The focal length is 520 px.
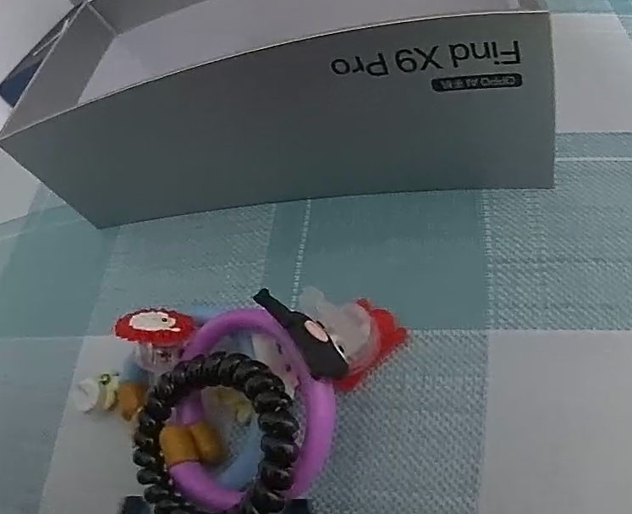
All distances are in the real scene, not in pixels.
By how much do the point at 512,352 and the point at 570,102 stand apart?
99 mm

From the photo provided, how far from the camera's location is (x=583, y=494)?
103 millimetres

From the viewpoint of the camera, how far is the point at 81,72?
8.20 inches

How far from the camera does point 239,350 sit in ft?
0.449

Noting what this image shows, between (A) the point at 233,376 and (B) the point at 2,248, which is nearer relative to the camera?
(A) the point at 233,376

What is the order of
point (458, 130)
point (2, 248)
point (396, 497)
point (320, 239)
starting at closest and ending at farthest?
point (396, 497) < point (458, 130) < point (320, 239) < point (2, 248)

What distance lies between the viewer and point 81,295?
195mm

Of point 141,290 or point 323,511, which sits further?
point 141,290

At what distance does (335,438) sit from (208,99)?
3.94 inches

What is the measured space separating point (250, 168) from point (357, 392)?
0.080 meters

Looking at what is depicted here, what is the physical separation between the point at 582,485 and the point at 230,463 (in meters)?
0.093

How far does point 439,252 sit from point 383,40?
0.208 ft

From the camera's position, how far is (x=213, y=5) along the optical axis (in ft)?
0.706

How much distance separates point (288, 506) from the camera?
0.344 ft

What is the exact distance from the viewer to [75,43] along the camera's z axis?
20.5 centimetres

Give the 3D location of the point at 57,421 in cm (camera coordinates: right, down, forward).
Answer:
(-9.3, 5.7, 16.5)

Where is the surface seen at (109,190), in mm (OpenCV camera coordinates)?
(-77, -28, 187)

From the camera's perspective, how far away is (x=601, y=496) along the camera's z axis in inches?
3.98

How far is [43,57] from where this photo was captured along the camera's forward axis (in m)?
0.890

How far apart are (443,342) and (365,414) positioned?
29 mm

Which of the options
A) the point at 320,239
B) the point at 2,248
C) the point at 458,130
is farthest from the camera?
the point at 2,248

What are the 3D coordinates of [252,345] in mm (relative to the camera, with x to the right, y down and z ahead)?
(-17, 23, 135)

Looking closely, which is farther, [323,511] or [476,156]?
[476,156]
